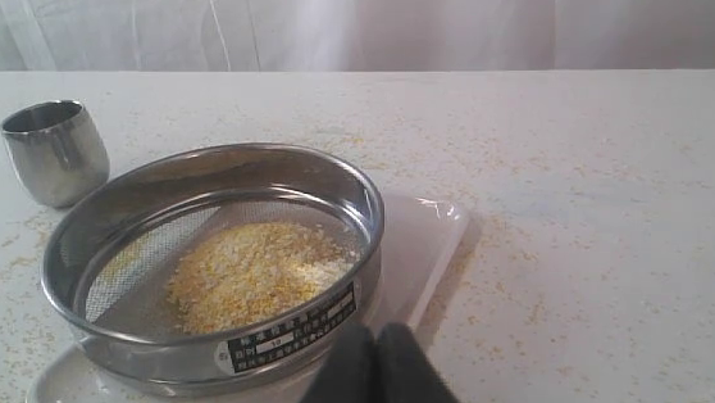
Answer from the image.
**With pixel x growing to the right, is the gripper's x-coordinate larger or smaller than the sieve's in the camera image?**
larger

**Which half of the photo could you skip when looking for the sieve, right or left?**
right

